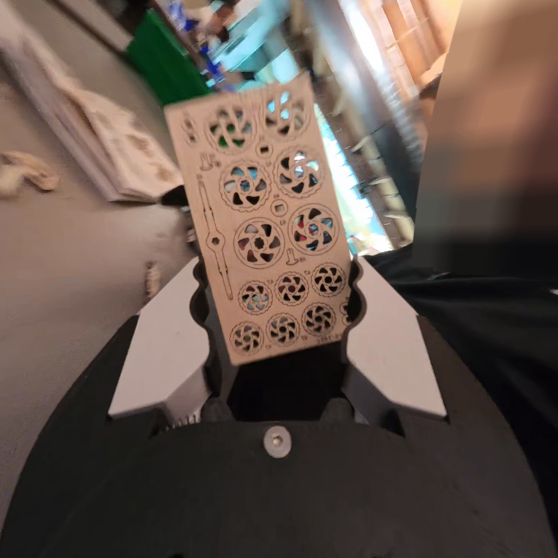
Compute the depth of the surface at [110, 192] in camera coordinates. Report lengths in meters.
0.242 meters

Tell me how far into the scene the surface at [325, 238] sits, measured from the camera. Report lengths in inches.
5.2 inches

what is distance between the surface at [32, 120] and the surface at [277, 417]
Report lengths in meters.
0.358 meters

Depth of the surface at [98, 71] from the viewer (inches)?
14.7 inches

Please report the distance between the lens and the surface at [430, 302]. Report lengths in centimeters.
27.3 centimeters

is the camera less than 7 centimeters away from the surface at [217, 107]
No

